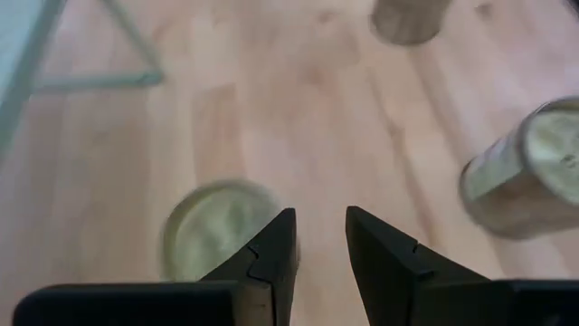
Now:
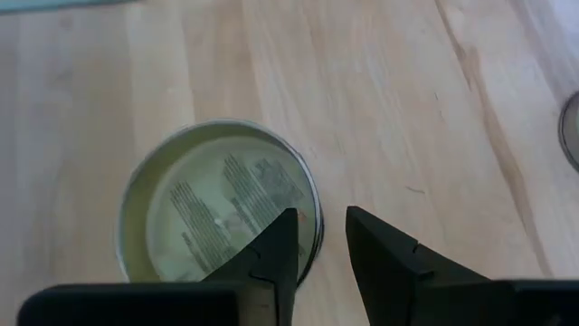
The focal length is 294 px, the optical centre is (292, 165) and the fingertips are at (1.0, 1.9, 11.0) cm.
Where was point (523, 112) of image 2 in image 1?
[435, 174]
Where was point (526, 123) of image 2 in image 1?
[437, 182]
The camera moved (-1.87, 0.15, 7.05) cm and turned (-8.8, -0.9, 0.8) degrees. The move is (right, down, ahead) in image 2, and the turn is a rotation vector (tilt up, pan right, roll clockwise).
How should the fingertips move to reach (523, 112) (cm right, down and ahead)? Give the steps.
In image 1: (435, 174)
Lens distortion: small
Corrected for the turn = (435, 174) rotated by (8.8, 0.9, -0.8) degrees = (442, 126)
Shift in x = 442 − 523 = -81 px
Pixels from centre = 442 − 292 = 150 px
Depth = (focal length × move right − pixels from centre × move ahead) ÷ shift = (294 × (-1.87) − 150 × 7.05) ÷ (-81) = (-549.78 − 1057.5) ÷ (-81) = -1607.28 ÷ (-81) = 19.8 cm
Right of the camera ≈ 15.8 cm
Down from the camera ≈ -3.7 cm
From the fingertips = (right, down, depth) − fingertips = (15.8, -3.7, 19.8) − (1.0, 1.9, 11.0) = (14.8, -5.6, 8.8) cm
Would the fingertips close on that exact spot? no
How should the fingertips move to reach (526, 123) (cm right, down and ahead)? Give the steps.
In image 1: (437, 182)
Lens distortion: small
Corrected for the turn = (437, 182) rotated by (8.8, 0.9, -0.8) degrees = (443, 135)
Shift in x = 443 − 526 = -83 px
Pixels from centre = 443 − 292 = 151 px
Depth = (focal length × move right − pixels from centre × move ahead) ÷ shift = (294 × (-1.87) − 151 × 7.05) ÷ (-83) = (-549.78 − 1064.55) ÷ (-83) = -1614.33 ÷ (-83) = 19.4 cm
Right of the camera ≈ 15.7 cm
Down from the camera ≈ -2.8 cm
From the fingertips = (right, down, depth) − fingertips = (15.7, -2.8, 19.4) − (1.0, 1.9, 11.0) = (14.7, -4.7, 8.4) cm
Would the fingertips close on that exact spot? no
